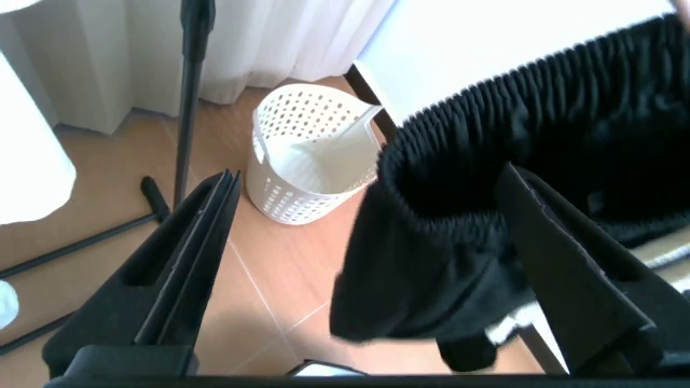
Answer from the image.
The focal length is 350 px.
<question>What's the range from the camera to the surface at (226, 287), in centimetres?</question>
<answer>104.8 centimetres</answer>
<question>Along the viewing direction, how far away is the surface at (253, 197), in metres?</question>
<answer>1.135 metres</answer>
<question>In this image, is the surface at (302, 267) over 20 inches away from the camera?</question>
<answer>yep</answer>
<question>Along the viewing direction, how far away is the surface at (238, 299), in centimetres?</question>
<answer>104.5 centimetres</answer>
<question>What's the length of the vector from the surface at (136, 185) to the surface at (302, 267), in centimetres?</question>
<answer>57.4 centimetres</answer>
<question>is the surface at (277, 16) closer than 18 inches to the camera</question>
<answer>nope</answer>
